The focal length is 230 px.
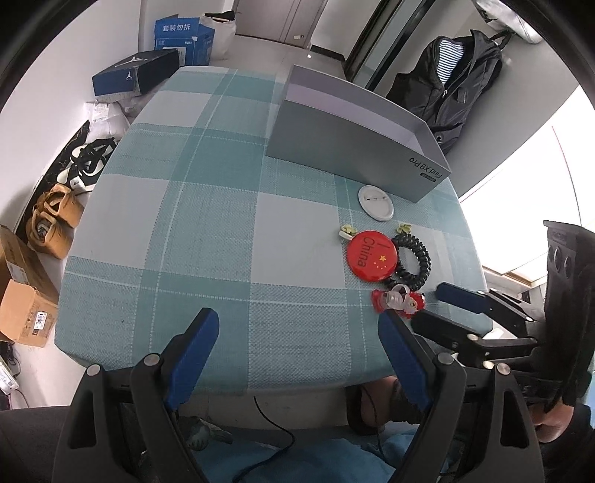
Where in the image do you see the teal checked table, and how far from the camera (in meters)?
(208, 222), 0.154 meters

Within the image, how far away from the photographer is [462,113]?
1.179ft

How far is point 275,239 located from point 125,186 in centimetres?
13.2

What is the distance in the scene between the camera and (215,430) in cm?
25.3

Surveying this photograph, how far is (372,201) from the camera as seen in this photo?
8.40 inches

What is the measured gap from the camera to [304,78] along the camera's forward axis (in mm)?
197

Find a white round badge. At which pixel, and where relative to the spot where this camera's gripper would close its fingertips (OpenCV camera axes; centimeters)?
[376, 203], offset (7.8, -8.4, 8.3)

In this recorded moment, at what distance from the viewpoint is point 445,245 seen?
0.756 ft

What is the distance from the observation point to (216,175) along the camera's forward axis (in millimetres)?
171

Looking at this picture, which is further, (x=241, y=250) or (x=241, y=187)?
(x=241, y=187)

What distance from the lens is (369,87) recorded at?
811 mm

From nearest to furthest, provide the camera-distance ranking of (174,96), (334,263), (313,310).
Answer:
(313,310), (334,263), (174,96)

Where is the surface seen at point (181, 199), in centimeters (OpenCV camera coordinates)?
(-8.7, -4.0, 15.3)

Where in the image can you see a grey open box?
(356,148)

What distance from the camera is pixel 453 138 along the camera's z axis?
0.419 meters

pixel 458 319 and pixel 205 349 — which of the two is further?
pixel 458 319

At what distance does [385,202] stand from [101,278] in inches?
10.04

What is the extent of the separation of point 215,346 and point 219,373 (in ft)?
0.055

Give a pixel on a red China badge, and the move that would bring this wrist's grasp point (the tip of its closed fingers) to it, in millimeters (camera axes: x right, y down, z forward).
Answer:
[372, 255], offset (60, -33, 45)

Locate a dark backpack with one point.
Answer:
[457, 86]

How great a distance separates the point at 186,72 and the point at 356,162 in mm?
280

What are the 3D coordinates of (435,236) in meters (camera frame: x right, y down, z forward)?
(0.159, -0.020, 0.230)
